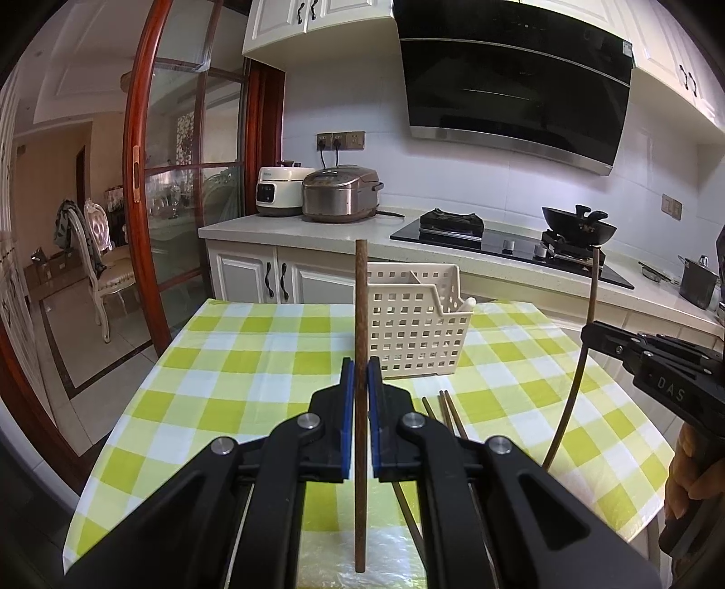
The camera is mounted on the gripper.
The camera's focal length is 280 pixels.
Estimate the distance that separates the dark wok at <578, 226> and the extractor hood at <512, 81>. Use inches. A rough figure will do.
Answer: ~22 in
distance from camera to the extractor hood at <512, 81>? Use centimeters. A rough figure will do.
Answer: ~66 cm
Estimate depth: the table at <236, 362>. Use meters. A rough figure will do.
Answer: ~0.40 m
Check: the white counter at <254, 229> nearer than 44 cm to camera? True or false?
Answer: False
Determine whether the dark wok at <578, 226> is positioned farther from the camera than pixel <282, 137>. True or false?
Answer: False
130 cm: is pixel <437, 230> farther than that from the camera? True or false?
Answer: False
